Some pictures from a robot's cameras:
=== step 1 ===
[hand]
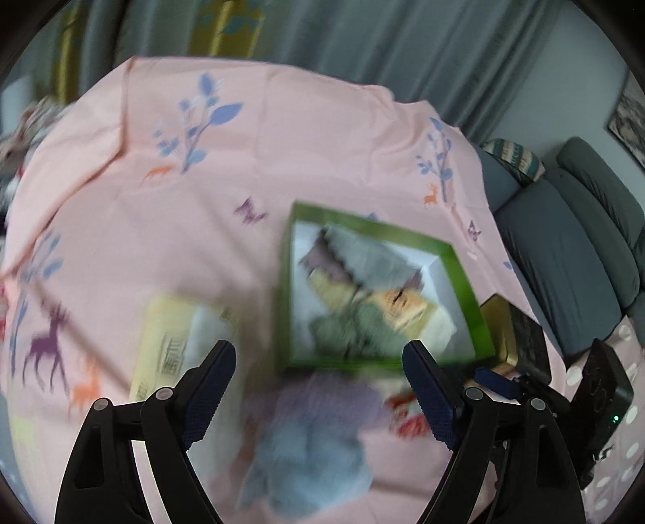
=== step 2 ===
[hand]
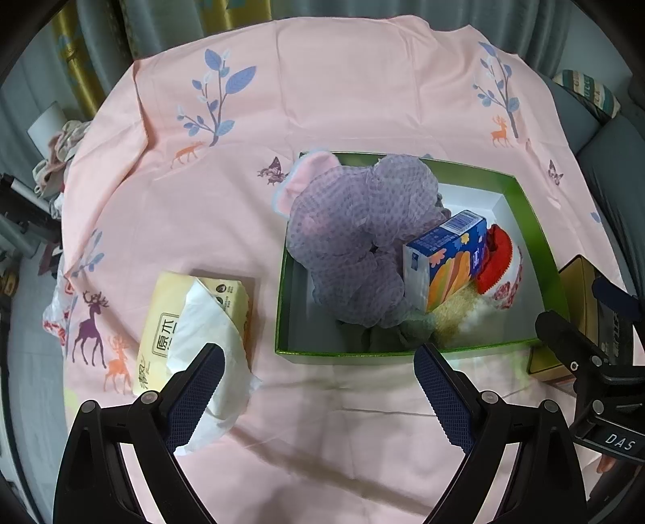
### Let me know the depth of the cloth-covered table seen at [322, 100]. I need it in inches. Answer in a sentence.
The depth of the cloth-covered table seen at [322, 100] is 13.9 inches.

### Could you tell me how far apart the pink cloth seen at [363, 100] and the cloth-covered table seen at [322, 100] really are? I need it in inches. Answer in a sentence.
The cloth-covered table seen at [322, 100] lies at a distance from the pink cloth seen at [363, 100] of about 2.8 inches.

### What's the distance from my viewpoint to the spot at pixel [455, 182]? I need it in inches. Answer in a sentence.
The spot at pixel [455, 182] has a depth from the camera of 9.5 inches.

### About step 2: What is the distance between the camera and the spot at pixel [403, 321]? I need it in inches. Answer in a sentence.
The spot at pixel [403, 321] sits 6.9 inches from the camera.

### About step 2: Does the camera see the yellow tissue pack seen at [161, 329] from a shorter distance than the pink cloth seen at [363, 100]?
yes

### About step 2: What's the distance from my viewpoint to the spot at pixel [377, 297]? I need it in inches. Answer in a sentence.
The spot at pixel [377, 297] lies at roughly 6.1 inches from the camera.

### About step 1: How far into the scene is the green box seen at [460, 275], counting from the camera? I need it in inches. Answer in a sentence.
Looking through the camera, the green box seen at [460, 275] is about 13.3 inches away.

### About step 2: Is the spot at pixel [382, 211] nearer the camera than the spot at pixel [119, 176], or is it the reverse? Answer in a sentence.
Out of the spot at pixel [382, 211] and the spot at pixel [119, 176], closest to the camera is the spot at pixel [382, 211].

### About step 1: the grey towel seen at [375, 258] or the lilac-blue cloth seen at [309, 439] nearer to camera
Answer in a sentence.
Of the grey towel seen at [375, 258] and the lilac-blue cloth seen at [309, 439], the shallower in depth is the lilac-blue cloth.

